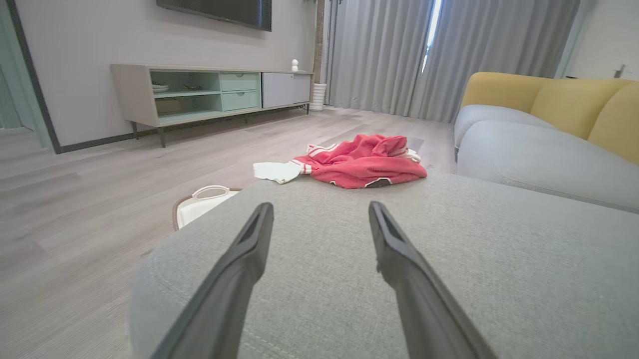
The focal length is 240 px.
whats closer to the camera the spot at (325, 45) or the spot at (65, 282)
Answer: spot at (65, 282)
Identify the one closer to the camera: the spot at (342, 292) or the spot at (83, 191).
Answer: spot at (342, 292)
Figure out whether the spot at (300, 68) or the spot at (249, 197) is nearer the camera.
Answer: spot at (249, 197)
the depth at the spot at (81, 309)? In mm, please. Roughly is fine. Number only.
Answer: 584
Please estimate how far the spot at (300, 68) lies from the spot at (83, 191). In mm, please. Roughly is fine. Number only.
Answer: 2889
